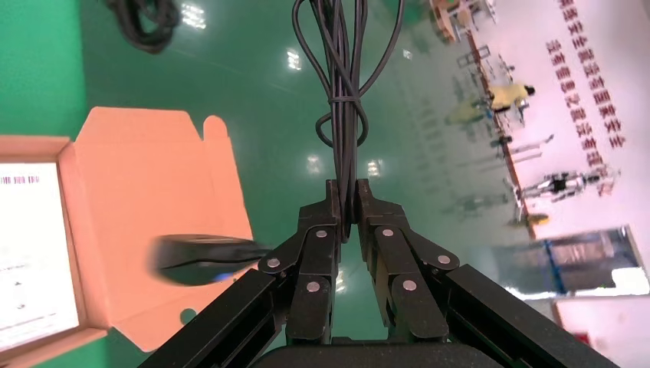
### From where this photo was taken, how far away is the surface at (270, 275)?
0.096 meters

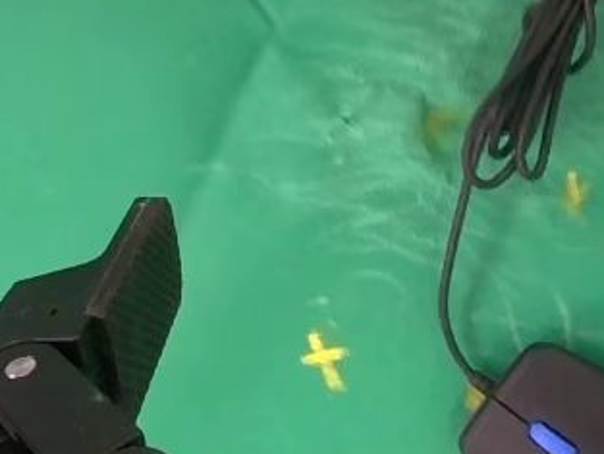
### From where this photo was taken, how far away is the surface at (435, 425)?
0.308 meters

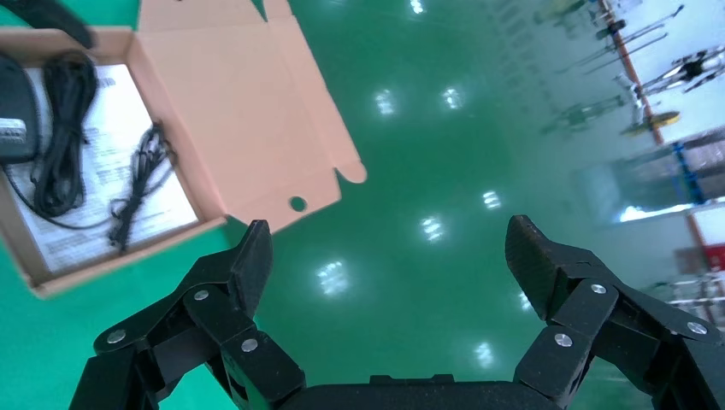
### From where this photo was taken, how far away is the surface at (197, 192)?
0.465 meters

